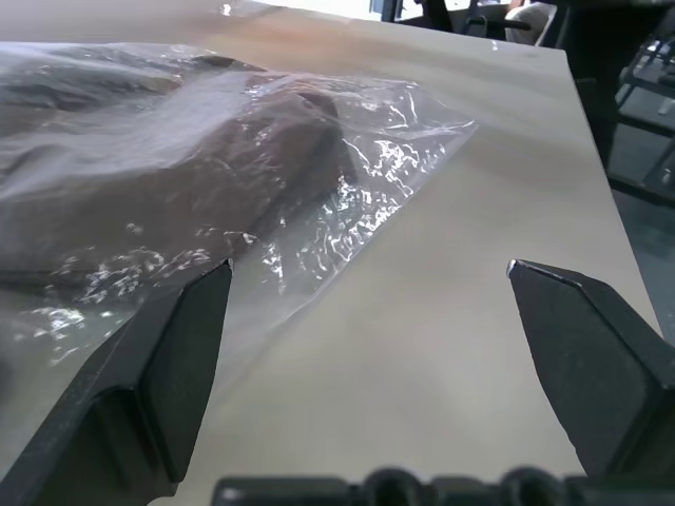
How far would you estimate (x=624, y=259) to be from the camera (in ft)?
0.611

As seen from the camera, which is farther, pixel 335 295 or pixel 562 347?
pixel 335 295

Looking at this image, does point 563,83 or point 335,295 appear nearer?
point 335,295

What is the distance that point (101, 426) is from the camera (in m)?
0.057

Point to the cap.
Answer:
(158, 179)

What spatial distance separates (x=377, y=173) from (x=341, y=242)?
5.6 centimetres

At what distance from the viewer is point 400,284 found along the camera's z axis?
0.152m

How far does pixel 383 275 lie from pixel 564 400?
0.083 meters

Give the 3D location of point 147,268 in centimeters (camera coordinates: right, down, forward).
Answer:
(-6.0, 0.4, 13.0)

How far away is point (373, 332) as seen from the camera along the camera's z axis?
13.5 centimetres

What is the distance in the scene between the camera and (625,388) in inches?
2.53

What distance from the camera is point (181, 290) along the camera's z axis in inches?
3.05

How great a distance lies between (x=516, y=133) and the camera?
279mm

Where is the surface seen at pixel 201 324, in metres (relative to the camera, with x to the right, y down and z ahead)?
(-0.027, 0.014, 0.081)

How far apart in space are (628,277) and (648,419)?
0.459 ft

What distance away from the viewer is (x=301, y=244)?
0.158 metres

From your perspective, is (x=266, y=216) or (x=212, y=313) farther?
(x=266, y=216)
